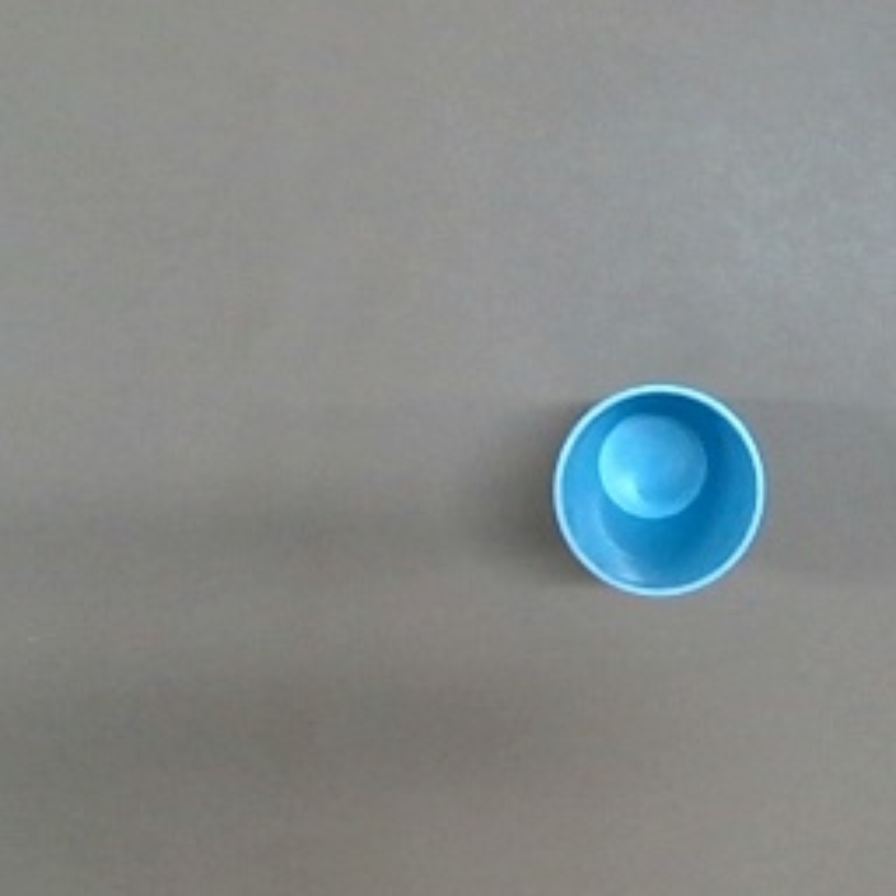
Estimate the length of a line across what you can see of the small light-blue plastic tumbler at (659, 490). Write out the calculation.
Physical size ≈ 9.0 cm
Edge pixels: (554, 490), (764, 490)
Apparent size = 764 − 554 = 210 px
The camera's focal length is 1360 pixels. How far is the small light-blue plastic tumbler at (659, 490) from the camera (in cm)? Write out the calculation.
Distance from the camera = focal length × physical size / apparent size = 1360 × 9.0 / 210 = 58.3 cm
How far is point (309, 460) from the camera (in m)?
0.609
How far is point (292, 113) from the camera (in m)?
0.586
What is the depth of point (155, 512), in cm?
61.5
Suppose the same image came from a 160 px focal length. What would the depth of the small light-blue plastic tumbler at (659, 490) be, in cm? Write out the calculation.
Distance from the camera = focal length × physical size / apparent size = 160 × 9.0 / 210 = 6.9 cm
